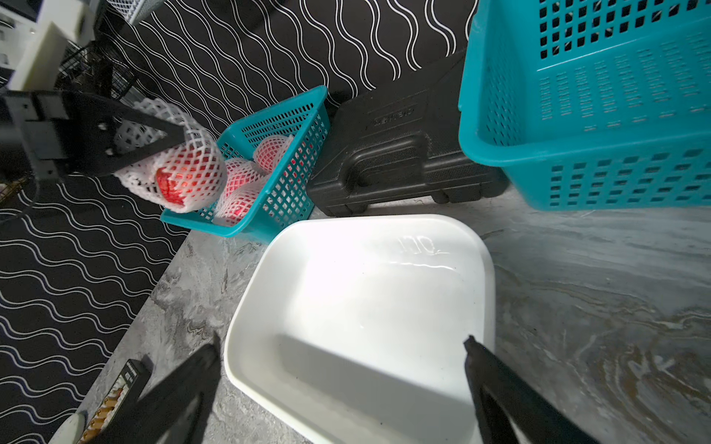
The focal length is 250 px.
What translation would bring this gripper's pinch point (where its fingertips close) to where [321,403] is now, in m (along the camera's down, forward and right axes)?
(0.115, 0.142, -0.022)

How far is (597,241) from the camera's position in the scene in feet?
0.623

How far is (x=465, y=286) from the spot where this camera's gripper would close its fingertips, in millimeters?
163

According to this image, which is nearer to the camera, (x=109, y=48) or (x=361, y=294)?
(x=361, y=294)

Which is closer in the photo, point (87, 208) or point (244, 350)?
point (244, 350)

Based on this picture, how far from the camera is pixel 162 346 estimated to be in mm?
440

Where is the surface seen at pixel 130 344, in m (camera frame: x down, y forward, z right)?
(0.242, 0.505, -0.434)

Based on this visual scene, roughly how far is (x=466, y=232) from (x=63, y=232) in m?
0.772

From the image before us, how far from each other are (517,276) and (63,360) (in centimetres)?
82.8

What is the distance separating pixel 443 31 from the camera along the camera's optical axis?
336 mm

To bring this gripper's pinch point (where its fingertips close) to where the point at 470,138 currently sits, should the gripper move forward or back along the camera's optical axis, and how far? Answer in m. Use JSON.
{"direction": "forward", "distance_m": 0.076}

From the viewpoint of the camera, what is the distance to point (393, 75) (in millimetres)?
403

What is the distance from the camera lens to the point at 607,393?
5.88 inches

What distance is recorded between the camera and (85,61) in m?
0.471

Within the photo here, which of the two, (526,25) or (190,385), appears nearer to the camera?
(190,385)

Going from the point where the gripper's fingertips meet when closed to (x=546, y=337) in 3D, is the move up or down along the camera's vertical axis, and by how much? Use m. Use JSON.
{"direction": "down", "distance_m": 0.029}

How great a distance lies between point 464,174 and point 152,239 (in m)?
0.755

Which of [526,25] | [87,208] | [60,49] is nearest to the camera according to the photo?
[60,49]

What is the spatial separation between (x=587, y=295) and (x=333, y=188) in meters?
0.244

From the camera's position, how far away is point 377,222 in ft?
0.762

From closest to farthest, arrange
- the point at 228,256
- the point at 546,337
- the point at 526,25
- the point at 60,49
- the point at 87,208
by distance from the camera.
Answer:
the point at 546,337 → the point at 60,49 → the point at 526,25 → the point at 228,256 → the point at 87,208

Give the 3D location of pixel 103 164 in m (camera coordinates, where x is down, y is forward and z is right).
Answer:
(-0.051, 0.255, -0.248)

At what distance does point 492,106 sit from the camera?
8.22 inches

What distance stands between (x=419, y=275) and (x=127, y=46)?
73.6 centimetres

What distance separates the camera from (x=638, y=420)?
13.9 centimetres

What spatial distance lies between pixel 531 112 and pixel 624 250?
164mm

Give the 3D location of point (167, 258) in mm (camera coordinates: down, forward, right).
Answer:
(106, 683, -484)
